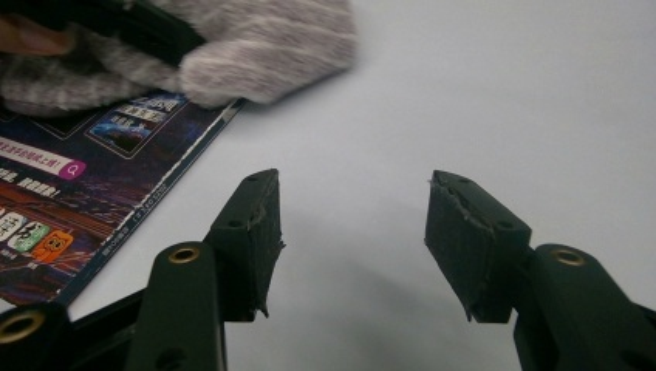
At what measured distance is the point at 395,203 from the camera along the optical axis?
0.477 ft

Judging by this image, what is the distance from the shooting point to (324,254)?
0.132m

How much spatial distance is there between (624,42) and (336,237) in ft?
0.759

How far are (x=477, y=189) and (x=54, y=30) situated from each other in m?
0.193

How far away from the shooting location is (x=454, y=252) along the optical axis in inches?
3.40

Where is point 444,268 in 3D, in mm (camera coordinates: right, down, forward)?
(32, 23, 92)

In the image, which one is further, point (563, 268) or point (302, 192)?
point (302, 192)

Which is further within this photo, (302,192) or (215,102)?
(215,102)

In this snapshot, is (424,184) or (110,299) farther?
(424,184)

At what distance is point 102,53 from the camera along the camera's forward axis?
17.9 centimetres

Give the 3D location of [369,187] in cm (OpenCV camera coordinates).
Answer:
(1.9, 0.1, 15.2)

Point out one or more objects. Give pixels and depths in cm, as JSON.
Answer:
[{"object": "booklet", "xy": [70, 209], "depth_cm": 14.7}, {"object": "cloth", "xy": [263, 53], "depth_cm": 17.8}]

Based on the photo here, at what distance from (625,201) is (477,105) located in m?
0.079

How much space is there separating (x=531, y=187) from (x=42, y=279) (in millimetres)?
201

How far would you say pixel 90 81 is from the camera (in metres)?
0.185

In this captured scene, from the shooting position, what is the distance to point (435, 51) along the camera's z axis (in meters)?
0.220

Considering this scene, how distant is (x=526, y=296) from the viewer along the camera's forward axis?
0.227ft

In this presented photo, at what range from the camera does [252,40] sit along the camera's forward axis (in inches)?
7.06
